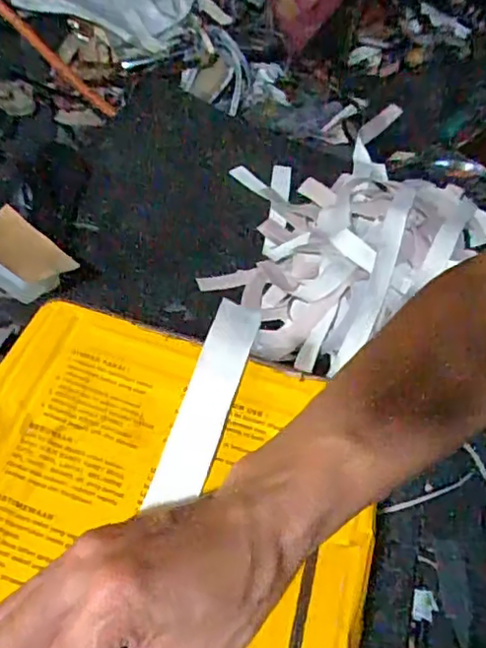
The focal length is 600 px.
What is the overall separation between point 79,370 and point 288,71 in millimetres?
971

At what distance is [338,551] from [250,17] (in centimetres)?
117.5

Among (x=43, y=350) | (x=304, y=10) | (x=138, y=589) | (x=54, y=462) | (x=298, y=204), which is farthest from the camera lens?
(x=304, y=10)

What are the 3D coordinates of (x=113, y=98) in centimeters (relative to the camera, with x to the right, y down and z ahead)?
(-22.9, -39.9, 105.8)

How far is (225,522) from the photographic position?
25.2 cm

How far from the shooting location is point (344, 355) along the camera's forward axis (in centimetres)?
69.9

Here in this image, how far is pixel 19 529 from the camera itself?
0.291 meters

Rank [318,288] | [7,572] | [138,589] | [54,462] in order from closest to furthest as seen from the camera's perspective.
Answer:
[138,589], [7,572], [54,462], [318,288]

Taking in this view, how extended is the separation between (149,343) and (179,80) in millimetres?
843

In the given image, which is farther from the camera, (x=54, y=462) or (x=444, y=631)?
(x=444, y=631)

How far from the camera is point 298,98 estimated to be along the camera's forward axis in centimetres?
112.8

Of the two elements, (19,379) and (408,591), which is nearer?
(19,379)

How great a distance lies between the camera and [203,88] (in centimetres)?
110.4

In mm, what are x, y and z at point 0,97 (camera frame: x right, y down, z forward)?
(-418, -391, 1013)

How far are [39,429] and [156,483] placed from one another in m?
0.073

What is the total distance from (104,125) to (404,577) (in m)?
0.842

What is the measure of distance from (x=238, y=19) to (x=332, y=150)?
0.345 m

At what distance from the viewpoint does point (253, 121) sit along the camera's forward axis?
3.512 ft

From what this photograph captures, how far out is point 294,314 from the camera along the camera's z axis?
2.466 feet

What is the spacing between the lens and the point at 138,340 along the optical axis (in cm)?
37.5

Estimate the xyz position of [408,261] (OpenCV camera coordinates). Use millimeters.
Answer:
(206, -78, 773)

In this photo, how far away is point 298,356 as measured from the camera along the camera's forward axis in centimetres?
71.1
